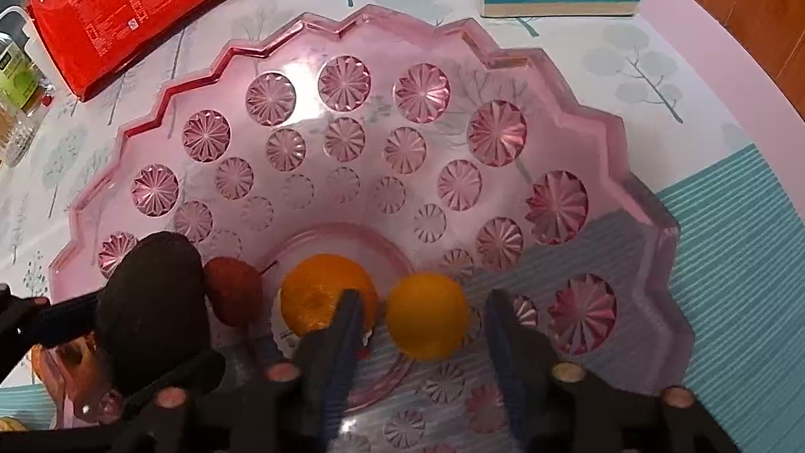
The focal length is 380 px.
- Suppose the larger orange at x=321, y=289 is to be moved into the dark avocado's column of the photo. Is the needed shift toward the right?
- No.
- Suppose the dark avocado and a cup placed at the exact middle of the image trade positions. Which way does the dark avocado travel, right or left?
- Right.
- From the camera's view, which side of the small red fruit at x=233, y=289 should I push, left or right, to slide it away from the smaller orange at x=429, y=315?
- Right.
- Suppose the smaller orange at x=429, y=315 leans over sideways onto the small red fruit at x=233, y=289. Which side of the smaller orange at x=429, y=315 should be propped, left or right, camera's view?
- Left.
